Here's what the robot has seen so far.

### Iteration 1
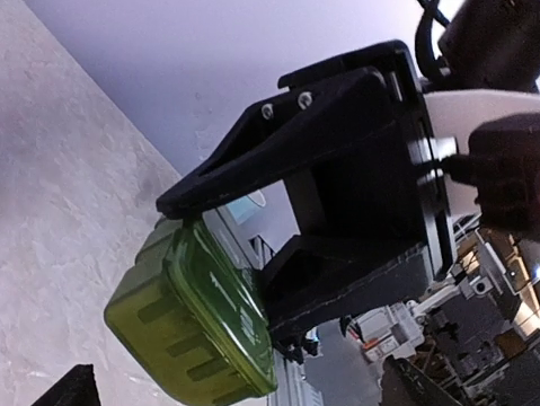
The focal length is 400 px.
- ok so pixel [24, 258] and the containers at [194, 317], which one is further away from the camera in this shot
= pixel [24, 258]
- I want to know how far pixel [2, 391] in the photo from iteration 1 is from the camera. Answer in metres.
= 0.178
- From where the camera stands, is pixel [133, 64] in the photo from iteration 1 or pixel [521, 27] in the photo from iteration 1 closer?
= pixel [521, 27] in the photo from iteration 1

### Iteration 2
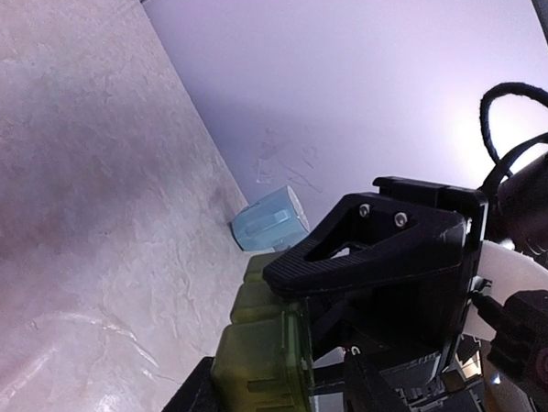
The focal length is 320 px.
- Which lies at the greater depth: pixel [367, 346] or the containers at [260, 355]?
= pixel [367, 346]

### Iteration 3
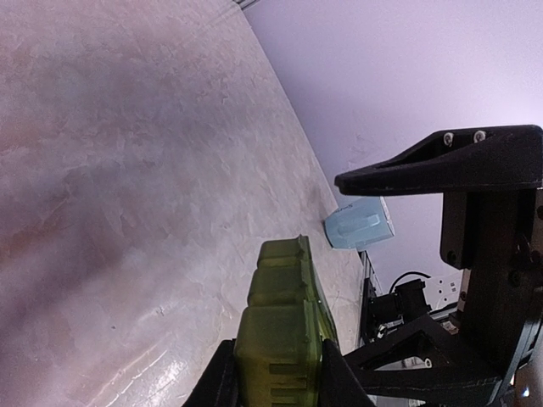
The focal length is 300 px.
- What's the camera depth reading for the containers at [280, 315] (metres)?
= 0.087
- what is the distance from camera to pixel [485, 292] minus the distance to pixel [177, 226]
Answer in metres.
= -0.099
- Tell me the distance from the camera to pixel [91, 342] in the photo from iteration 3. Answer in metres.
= 0.121
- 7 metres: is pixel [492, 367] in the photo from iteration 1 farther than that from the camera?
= no
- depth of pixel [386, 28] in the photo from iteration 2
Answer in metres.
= 0.624
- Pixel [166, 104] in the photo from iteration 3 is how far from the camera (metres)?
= 0.247
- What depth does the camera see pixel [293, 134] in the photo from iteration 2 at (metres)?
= 0.720
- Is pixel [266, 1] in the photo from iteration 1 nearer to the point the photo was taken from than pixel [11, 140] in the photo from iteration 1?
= no
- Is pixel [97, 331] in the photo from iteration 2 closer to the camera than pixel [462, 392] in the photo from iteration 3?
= no
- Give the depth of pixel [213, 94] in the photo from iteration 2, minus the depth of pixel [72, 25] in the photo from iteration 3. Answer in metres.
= 0.531
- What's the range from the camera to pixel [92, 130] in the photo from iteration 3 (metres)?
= 0.166
